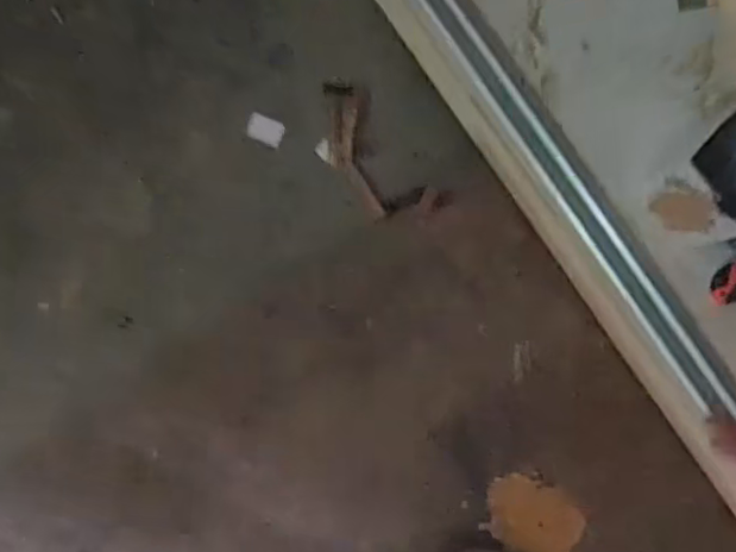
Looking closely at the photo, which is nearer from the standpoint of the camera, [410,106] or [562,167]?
[562,167]

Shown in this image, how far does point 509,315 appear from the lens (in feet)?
2.878

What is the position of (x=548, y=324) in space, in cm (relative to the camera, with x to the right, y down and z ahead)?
(21.4, 5.7, 88.0)

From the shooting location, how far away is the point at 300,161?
0.911 meters

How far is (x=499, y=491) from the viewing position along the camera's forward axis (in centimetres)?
87.9

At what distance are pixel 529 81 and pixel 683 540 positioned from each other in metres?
0.579

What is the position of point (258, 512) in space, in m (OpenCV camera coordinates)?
(-0.133, 0.286, 0.885)

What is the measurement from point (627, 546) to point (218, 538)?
0.501 meters

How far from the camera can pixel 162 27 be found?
953 mm

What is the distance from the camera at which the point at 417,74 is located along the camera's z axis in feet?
2.925

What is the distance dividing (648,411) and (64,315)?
0.725 meters

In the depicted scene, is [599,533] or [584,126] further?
[599,533]

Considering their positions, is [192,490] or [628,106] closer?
[628,106]

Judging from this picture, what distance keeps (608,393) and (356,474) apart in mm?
319

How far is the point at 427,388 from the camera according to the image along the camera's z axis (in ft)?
2.849

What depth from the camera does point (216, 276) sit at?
90.9 cm

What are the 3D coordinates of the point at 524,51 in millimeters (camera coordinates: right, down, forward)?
(168, -241, 795)

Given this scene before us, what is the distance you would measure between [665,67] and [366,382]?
1.592 ft

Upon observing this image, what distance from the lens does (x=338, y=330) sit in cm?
90.1

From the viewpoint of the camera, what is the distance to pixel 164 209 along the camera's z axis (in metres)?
0.922

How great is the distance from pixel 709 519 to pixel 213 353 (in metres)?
0.631
